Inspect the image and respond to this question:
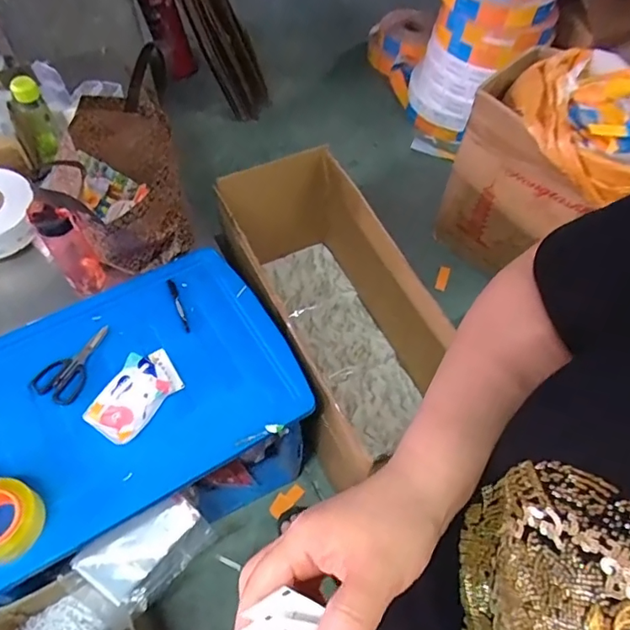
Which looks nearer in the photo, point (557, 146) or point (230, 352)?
point (230, 352)

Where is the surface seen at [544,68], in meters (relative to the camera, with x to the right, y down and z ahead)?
(0.625, -0.671, 1.379)

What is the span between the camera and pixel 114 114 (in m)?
1.096

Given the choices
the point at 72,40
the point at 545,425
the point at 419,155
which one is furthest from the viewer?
the point at 419,155

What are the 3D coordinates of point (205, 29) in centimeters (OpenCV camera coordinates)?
(-42.7, -111.0, 196.5)

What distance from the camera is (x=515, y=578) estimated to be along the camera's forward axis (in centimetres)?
24.8

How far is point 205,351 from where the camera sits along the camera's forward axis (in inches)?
39.54

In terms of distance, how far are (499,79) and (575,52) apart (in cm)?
21.4

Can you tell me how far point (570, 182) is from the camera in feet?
4.116

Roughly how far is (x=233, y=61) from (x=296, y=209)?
0.937 metres

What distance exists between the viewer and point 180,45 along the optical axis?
2.327 metres

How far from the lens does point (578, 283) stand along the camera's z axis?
36.5 centimetres

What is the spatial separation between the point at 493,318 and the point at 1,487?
2.646 feet

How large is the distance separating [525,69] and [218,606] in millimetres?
1554

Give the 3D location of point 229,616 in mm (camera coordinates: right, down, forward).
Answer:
(-186, 657, 1102)

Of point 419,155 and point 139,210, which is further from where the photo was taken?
point 419,155

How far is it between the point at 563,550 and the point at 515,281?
0.176m

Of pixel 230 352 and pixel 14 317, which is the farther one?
pixel 14 317

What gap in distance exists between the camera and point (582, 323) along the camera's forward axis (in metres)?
0.378

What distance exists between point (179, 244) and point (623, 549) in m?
1.062

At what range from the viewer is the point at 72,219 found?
0.937 m

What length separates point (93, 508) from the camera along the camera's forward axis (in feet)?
2.777

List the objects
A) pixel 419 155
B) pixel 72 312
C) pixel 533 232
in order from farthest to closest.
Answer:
pixel 419 155
pixel 533 232
pixel 72 312
